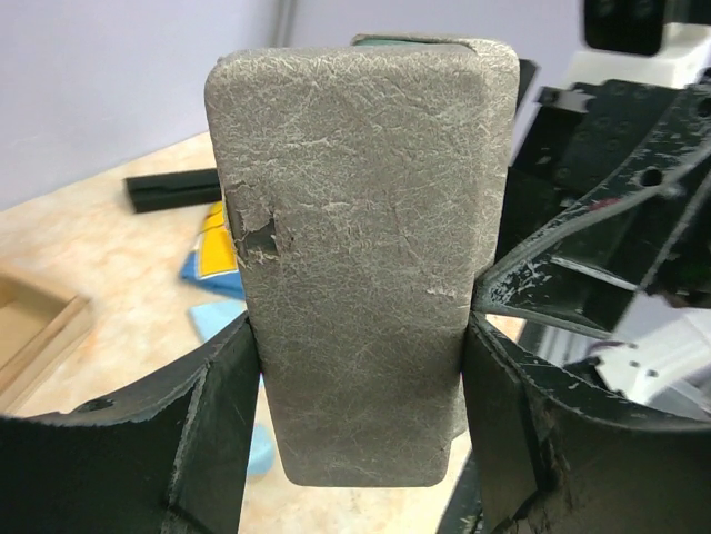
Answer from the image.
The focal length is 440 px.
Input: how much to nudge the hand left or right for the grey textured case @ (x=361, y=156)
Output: That's 0.1 centimeters to the left.
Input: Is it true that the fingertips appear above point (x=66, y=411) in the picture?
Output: Yes.
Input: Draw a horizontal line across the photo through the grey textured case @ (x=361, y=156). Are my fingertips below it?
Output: Yes.
